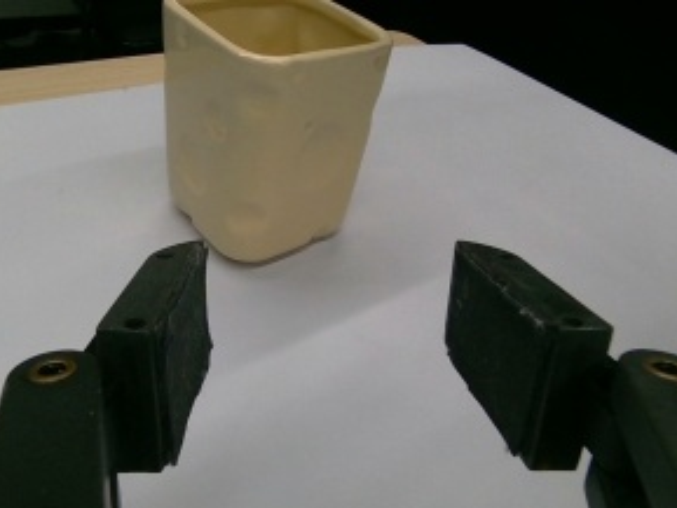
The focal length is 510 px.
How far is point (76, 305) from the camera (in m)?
0.233
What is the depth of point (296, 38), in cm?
26.7
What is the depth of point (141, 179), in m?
0.308
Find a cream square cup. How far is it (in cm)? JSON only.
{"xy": [275, 64], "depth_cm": 18.7}
